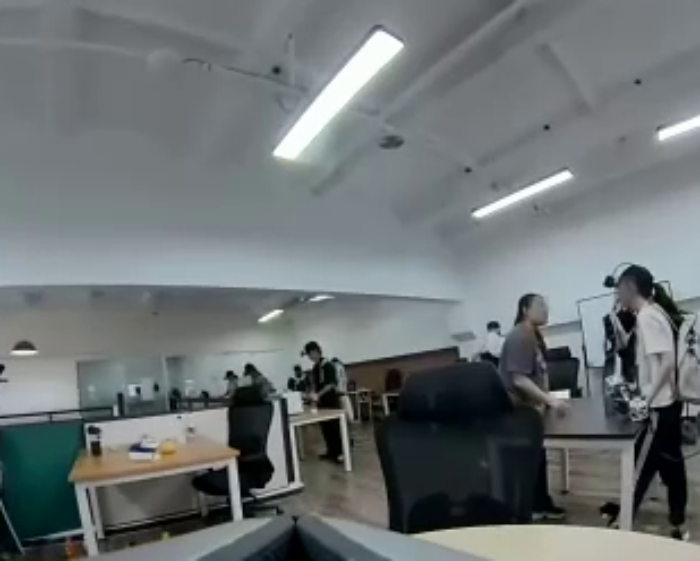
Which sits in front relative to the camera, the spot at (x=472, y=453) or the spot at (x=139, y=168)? the spot at (x=472, y=453)
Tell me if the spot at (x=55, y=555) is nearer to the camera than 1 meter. no
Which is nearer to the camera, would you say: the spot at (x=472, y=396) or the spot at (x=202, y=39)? the spot at (x=472, y=396)
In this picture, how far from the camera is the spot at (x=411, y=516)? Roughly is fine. about 0.9 meters
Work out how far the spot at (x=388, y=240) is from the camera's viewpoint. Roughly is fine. about 5.0 meters
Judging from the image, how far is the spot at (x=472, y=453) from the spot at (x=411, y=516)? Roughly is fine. about 0.3 meters
